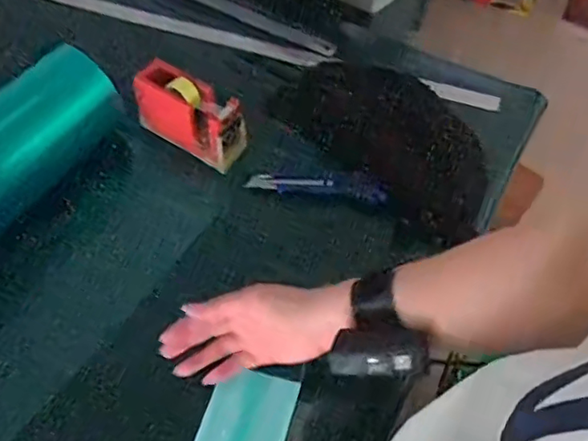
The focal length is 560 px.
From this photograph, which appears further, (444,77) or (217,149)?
(444,77)

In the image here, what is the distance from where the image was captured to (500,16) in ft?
6.468

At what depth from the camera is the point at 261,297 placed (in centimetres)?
48.0

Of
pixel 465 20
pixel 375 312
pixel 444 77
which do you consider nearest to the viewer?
pixel 375 312

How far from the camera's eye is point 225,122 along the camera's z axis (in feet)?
2.078

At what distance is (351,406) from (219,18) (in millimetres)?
579

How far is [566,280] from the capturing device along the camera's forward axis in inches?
14.69

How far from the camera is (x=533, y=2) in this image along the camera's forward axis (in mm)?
1934

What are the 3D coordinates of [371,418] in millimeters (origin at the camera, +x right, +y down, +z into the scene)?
(74, 187, 531)

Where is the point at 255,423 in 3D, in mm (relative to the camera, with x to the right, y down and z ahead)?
(-36, 192, 531)

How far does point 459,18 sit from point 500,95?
1380mm

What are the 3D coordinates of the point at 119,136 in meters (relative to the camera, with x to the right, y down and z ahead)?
(-0.202, -0.097, 0.651)

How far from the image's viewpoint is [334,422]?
53.3cm

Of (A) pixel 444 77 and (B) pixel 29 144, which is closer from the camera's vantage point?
(B) pixel 29 144

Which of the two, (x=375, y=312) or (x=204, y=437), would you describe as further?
(x=204, y=437)

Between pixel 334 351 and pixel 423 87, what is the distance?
0.442 m

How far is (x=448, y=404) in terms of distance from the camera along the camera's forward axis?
1.064ft

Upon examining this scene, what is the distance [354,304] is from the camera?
46.0cm

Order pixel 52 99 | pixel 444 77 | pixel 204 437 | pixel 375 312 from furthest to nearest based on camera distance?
pixel 444 77 > pixel 52 99 > pixel 204 437 > pixel 375 312

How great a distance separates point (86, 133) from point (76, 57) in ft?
0.274

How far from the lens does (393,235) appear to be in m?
0.644

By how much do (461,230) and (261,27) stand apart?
418 millimetres

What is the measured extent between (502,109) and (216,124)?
0.387m
